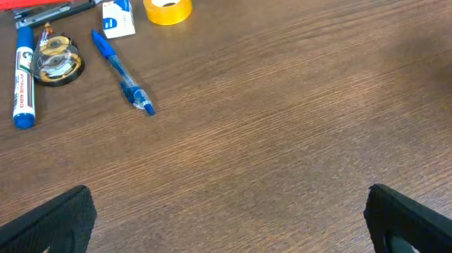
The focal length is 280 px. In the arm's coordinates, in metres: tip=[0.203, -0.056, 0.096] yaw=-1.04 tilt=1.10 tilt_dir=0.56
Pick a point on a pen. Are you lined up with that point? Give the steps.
Pen: pixel (122, 72)
Where the gripper would land if lowered straight down: (238, 251)
Gap right in the image ≈ -0.112 m
Gap up in the image ≈ 0.153 m
Image right, in the arm's axes = (cos(yaw), sin(yaw)) = (cos(-1.04), sin(-1.04)) = (0.506, -0.862)
Image up, in the arm's axes = (-sin(yaw), cos(yaw)) = (0.862, 0.506)
Move = gap right · image right + gap up · image up = -0.112 · (0.506, -0.862) + 0.153 · (0.862, 0.506) = (0.075, 0.174) m
Goal = tip + move = (0.203, -0.056) + (0.075, 0.174) = (0.278, 0.118) m
Length of the move = √(0.075² + 0.174²) = 0.189 m
Lined up (within 0.02 m)? 0.189 ≥ 0.02, so no
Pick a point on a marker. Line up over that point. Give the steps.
Marker: pixel (22, 74)
Where the gripper would land if lowered straight down: (238, 251)
Gap right in the image ≈ -0.205 m
Gap up in the image ≈ 0.146 m
Image right, in the arm's axes = (cos(yaw), sin(yaw)) = (cos(-1.04), sin(-1.04)) = (0.506, -0.862)
Image up, in the arm's axes = (-sin(yaw), cos(yaw)) = (0.862, 0.506)
Move = gap right · image right + gap up · image up = -0.205 · (0.506, -0.862) + 0.146 · (0.862, 0.506) = (0.022, 0.251) m
Goal = tip + move = (0.203, -0.056) + (0.022, 0.251) = (0.225, 0.195) m
Length of the move = √(0.022² + 0.251²) = 0.252 m
Lined up to begin with (within 0.02 m)? 0.252 ≥ 0.02, so no
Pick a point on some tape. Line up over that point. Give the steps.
Tape: pixel (168, 4)
Where the gripper would land if lowered straight down: (238, 251)
Gap right in the image ≈ -0.080 m
Gap up in the image ≈ 0.249 m
Image right, in the arm's axes = (cos(yaw), sin(yaw)) = (cos(-1.04), sin(-1.04)) = (0.506, -0.862)
Image up, in the arm's axes = (-sin(yaw), cos(yaw)) = (0.862, 0.506)
Move = gap right · image right + gap up · image up = -0.080 · (0.506, -0.862) + 0.249 · (0.862, 0.506) = (0.174, 0.195) m
Goal = tip + move = (0.203, -0.056) + (0.174, 0.195) = (0.377, 0.139) m
Length of the move = √(0.174² + 0.195²) = 0.261 m
Lined up to begin with (within 0.02 m)? 0.261 ≥ 0.02, so no
